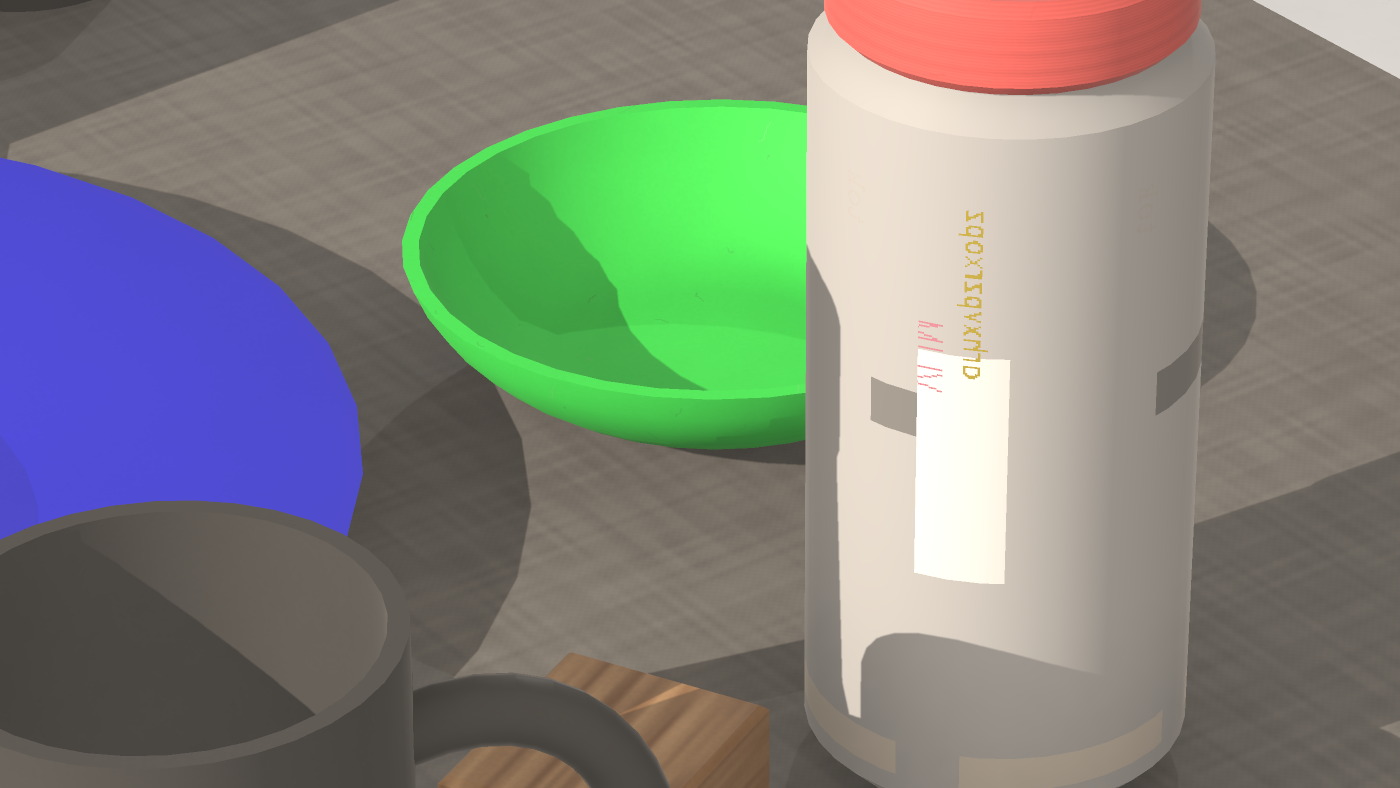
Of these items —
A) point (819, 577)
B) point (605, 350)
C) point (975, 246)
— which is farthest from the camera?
point (605, 350)

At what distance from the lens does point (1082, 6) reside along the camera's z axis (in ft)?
2.547

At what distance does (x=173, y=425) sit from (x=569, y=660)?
0.431 feet

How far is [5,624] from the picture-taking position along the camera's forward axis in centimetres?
74.2

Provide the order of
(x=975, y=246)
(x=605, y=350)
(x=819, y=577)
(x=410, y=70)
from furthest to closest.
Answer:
(x=410, y=70)
(x=605, y=350)
(x=819, y=577)
(x=975, y=246)

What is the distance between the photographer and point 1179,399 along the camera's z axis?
2.691ft

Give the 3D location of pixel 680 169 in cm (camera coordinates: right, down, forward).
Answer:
(-0.4, -4.2, 100.6)

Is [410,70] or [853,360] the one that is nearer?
[853,360]

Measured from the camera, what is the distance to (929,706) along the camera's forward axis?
0.834m

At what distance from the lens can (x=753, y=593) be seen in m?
0.907

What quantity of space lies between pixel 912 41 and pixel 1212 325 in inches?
8.55

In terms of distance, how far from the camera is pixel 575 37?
1091 mm

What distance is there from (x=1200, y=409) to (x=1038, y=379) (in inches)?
6.39

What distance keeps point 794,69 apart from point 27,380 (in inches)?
7.66

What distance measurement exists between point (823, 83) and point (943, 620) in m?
0.087

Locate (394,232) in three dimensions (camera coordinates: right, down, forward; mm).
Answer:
(-58, -31, 1019)

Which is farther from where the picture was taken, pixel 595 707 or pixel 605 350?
pixel 605 350

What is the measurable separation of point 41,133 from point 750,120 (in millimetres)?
147

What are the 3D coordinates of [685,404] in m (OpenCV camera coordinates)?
(-0.002, 0.002, 0.913)

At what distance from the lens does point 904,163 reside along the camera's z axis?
0.789 m

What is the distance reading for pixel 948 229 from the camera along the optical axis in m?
0.791

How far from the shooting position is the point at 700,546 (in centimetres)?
92.0
